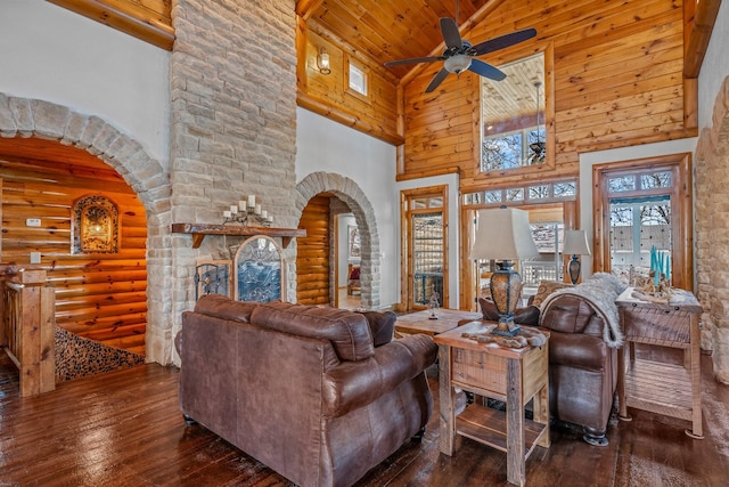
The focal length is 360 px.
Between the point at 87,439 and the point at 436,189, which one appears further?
the point at 436,189

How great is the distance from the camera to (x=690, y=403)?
2.71 m

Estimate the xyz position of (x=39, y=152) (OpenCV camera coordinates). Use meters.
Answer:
(-4.28, -1.20, 4.68)

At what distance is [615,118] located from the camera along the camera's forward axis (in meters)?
5.19

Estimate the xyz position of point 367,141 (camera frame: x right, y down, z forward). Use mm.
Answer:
(55, -1956, 6855)

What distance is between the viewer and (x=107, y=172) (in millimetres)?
5727

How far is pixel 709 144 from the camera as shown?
3.50 metres

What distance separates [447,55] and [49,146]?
491cm

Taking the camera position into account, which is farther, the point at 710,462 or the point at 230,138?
the point at 230,138

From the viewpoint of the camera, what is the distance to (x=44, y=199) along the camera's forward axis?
515cm

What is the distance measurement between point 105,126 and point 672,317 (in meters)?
5.06

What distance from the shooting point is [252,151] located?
4.61 meters

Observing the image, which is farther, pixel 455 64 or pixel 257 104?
pixel 257 104

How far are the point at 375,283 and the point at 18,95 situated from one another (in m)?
5.40

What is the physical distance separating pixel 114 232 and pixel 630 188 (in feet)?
26.4

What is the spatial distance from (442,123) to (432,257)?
8.59ft

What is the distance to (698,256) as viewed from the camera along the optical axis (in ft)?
14.5

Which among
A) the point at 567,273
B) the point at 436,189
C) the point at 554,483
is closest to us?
the point at 554,483

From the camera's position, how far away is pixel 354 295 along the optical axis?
9.47 metres

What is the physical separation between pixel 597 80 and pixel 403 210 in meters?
3.82

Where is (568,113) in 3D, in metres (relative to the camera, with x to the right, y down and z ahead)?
(3.21, -2.04, 5.58)

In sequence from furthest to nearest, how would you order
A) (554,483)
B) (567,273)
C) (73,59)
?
(567,273), (73,59), (554,483)

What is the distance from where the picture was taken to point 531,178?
5.89 m
